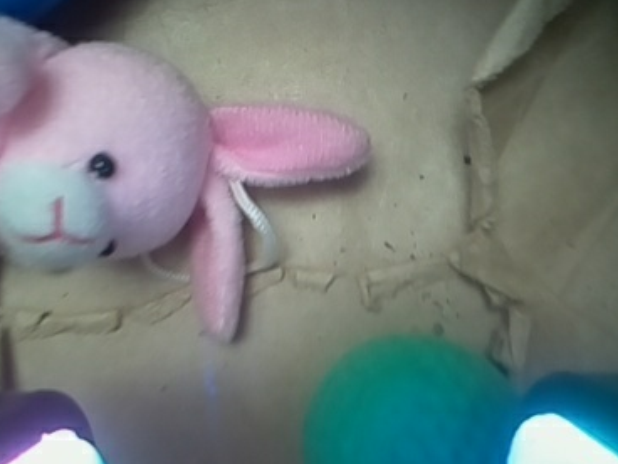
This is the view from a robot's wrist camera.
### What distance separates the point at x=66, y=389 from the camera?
0.115 m

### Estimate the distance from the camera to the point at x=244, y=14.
0.122 m

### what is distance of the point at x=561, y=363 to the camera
0.114 m

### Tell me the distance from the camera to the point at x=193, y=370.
0.116 m

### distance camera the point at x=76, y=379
0.115 m

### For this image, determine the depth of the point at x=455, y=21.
0.120 m

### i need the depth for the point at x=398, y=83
0.121 m

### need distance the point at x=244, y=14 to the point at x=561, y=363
0.100 m

